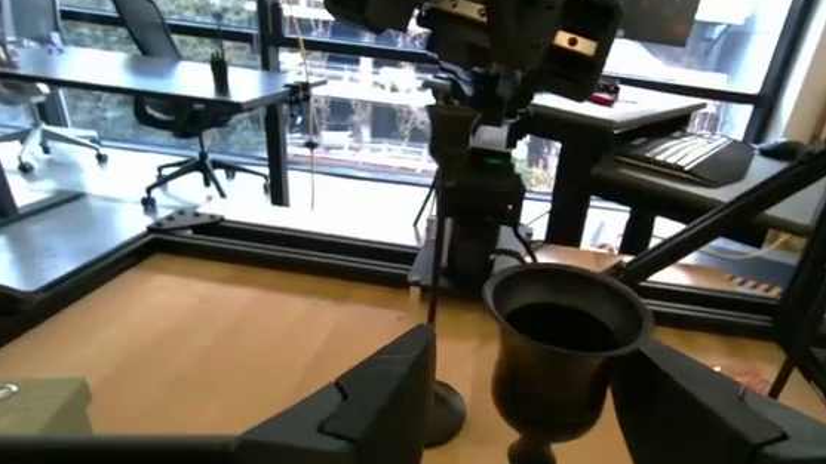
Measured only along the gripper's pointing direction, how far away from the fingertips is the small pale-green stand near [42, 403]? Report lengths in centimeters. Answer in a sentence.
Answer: It's 5.3 cm.
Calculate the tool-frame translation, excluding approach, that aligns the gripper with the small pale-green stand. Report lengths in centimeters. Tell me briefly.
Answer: Roughly 17.3 cm left and 5.6 cm down.
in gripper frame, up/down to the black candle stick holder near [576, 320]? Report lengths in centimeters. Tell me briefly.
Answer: Roughly 0.5 cm up.
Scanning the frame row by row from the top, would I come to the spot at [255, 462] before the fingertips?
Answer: No.
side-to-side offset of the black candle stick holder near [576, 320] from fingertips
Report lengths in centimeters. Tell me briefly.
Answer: Something like 1.3 cm right.
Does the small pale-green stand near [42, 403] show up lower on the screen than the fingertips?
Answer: Yes.
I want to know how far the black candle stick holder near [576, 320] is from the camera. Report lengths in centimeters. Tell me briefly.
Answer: 10.9 cm or so.
